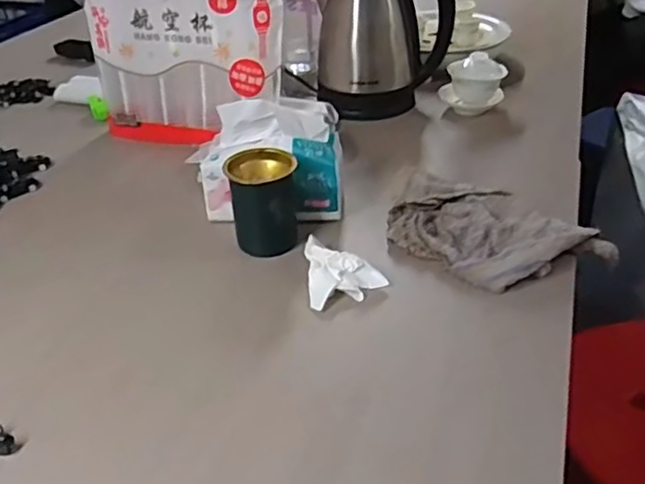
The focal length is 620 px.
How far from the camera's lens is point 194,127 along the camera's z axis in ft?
3.049

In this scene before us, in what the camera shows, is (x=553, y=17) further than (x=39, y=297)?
Yes

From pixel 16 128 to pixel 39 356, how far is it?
0.549 meters

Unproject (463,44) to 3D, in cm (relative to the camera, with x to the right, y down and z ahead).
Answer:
(24.5, -34.4, 108.8)

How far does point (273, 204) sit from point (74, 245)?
0.244 meters

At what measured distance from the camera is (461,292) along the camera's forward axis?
2.092 feet

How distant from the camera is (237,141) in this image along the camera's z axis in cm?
74.1

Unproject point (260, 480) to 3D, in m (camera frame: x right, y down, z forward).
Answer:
(-0.046, 0.178, 0.465)

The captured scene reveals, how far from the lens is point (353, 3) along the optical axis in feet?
3.069

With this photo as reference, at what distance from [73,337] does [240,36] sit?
1.465 ft

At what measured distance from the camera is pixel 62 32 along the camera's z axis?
4.325 feet

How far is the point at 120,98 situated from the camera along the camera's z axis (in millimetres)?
935

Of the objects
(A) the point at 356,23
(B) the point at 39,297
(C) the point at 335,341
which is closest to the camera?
(C) the point at 335,341

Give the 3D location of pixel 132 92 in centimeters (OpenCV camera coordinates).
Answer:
(-28.3, -22.2, 92.8)

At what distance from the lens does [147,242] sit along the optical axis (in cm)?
72.0

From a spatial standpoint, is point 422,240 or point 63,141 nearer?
point 422,240

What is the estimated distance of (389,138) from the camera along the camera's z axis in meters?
0.918

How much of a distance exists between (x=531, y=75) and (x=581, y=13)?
40.6 centimetres

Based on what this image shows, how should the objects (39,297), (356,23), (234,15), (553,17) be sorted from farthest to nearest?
(553,17) > (356,23) > (234,15) > (39,297)

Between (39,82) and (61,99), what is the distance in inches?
3.87

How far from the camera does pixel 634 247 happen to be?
3.609ft

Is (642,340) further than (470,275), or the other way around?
(642,340)

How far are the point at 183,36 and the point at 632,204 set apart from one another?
81.5 cm
